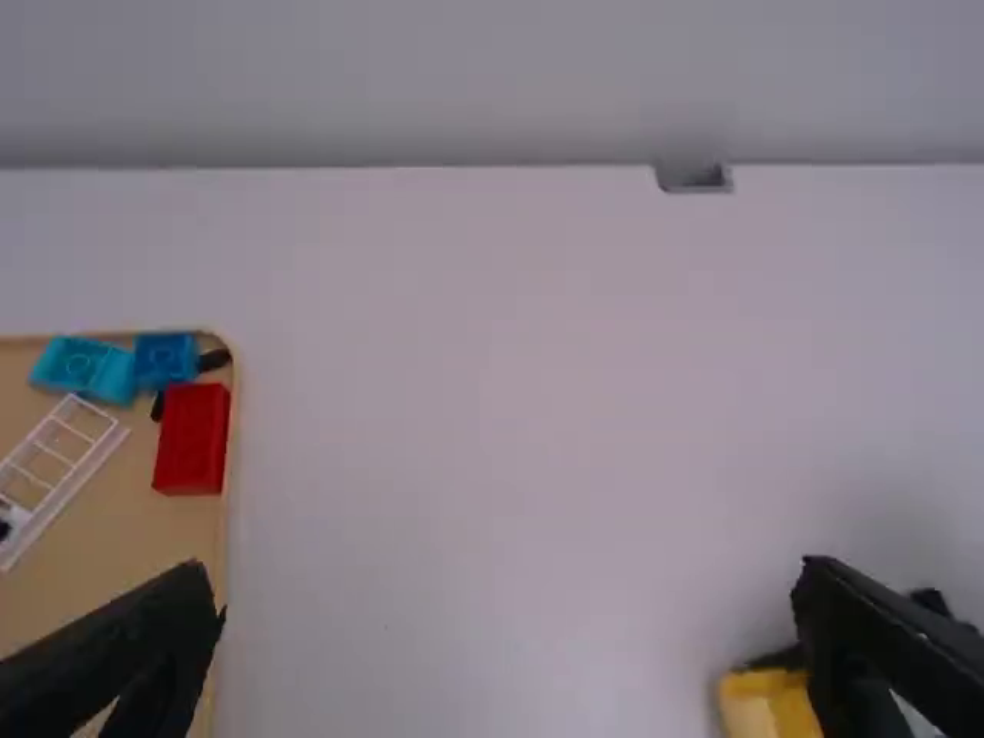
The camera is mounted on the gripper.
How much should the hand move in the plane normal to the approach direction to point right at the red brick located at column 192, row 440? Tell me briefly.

Move the gripper 18.5 centimeters left and 11.8 centimeters down.

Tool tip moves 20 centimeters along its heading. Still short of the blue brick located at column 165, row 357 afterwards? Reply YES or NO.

YES

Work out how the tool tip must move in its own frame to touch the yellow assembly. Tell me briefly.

It's 13.4 centimeters right, 21.2 centimeters down and 12.8 centimeters forward.

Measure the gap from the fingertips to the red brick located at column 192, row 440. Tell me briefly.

It's 31.8 centimeters.

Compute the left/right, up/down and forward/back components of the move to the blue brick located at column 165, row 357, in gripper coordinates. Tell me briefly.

Move 21.2 centimeters left, 8.1 centimeters down and 26.7 centimeters forward.

